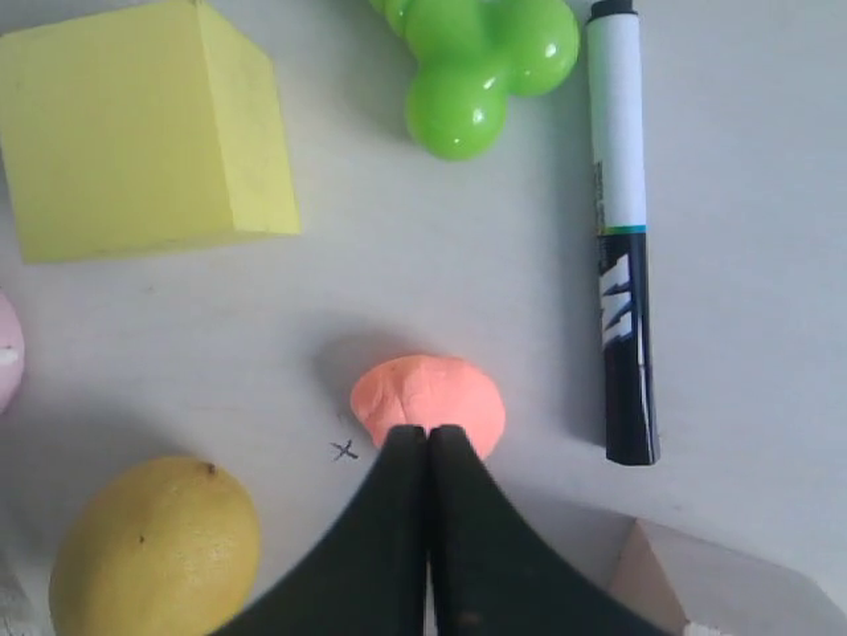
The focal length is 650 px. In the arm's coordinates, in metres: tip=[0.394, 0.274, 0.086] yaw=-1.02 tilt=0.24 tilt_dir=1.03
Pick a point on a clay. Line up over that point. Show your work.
Clay: at (429, 394)
Spot straight below the gripper: (453, 358)
Error right in the image ≈ -0.006 m
Error up in the image ≈ -0.010 m
Image right, in the arm's axes = (cos(yaw), sin(yaw)) = (cos(-1.02), sin(-1.02)) = (0.523, -0.852)
Image up, in the arm's axes = (-sin(yaw), cos(yaw)) = (0.852, 0.523)
Move = error right × image right + error up × image up = -0.006 × (0.523, -0.852) + (-0.010) × (0.852, 0.523) = (-0.012, 0.000) m
Target = tip + move = (0.394, 0.274) + (-0.012, 0.000) = (0.382, 0.274) m
Distance to move = √((-0.012)² + 0.000²) = 0.012 m
Already lined up (within 0.02 m)? 0.012 < 0.02, so yes
